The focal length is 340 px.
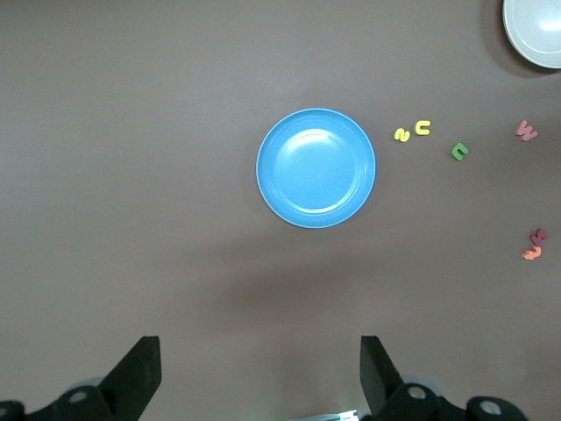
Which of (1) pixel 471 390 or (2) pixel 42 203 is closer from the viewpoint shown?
(2) pixel 42 203

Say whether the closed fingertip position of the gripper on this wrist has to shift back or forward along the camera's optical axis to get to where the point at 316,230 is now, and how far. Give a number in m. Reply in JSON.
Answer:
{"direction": "forward", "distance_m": 0.442}

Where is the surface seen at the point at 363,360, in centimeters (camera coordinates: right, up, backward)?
(3.4, -6.2, -14.3)

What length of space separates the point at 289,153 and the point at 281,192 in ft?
0.224

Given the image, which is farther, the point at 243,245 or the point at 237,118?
the point at 243,245

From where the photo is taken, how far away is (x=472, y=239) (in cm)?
61.3

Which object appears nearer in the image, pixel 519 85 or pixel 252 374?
pixel 519 85

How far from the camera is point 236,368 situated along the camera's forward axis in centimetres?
65.2

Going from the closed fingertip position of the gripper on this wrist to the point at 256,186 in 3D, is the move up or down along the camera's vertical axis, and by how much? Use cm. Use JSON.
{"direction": "up", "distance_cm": 11.0}

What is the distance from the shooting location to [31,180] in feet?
1.914

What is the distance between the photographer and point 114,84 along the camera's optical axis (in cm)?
55.8

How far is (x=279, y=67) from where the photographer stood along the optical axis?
0.557 m

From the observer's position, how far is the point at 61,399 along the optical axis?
0.338 feet

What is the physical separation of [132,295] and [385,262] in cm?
46.7

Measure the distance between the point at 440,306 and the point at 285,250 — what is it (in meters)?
0.313

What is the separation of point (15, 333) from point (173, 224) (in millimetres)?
373

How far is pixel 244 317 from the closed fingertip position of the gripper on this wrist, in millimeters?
491

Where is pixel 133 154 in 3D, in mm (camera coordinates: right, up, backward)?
(-256, 101, -578)

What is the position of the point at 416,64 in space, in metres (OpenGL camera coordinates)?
(0.221, 0.248, -0.559)

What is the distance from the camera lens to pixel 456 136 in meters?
0.581

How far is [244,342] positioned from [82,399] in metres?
0.573

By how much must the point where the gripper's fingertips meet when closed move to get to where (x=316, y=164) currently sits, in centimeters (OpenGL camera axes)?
(6.8, 14.7, -41.6)

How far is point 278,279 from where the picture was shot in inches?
24.46

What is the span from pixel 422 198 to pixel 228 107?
0.371 meters

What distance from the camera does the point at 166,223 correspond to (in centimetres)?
60.0
